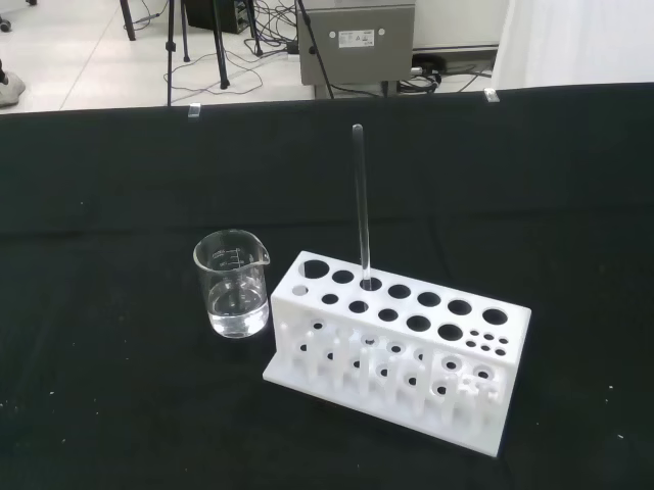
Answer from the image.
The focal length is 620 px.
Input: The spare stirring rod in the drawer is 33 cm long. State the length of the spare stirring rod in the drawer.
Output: The spare stirring rod is 33 cm long.
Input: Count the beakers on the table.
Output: There is one beaker on the table.
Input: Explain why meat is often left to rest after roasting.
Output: Resting lets the juices settle back through the meat, so less is lost when it is carved.
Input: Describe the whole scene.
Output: A table covered with a black cloth holds a glass beaker of clear liquid and a white test tube rack with a clear rod-like piece standing in it. Behind the table, a pale floor has black stand legs, tangled cables and a grey box on it.
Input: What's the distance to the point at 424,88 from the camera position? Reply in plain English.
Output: 278.0 centimeters from the camera.
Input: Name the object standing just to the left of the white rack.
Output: A clear glass beaker.
